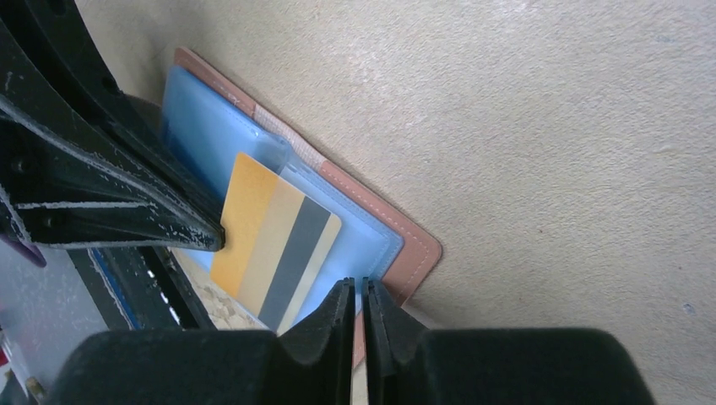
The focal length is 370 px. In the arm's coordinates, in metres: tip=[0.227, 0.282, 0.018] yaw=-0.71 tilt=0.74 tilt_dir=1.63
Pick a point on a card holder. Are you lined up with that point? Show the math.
Card holder: pixel (209, 131)
Going straight down, the gripper lands at: (373, 285)
Offset right in the image: about -0.082 m
Offset up in the image: about 0.064 m
Image right, in the arm's axes = (cos(yaw), sin(yaw)) = (cos(-0.71), sin(-0.71)) = (0.758, -0.652)
Image up, in the arm's axes = (-sin(yaw), cos(yaw)) = (0.652, 0.758)
Move = offset right * image right + offset up * image up = -0.082 * (0.758, -0.652) + 0.064 * (0.652, 0.758) = (-0.020, 0.102) m
Target = tip + move = (0.227, 0.282) + (-0.020, 0.102) = (0.207, 0.384) m
Distance to move = sqrt((-0.020)^2 + 0.102^2) = 0.104 m
Lined up (within 0.02 m)? 0.104 >= 0.02, so no
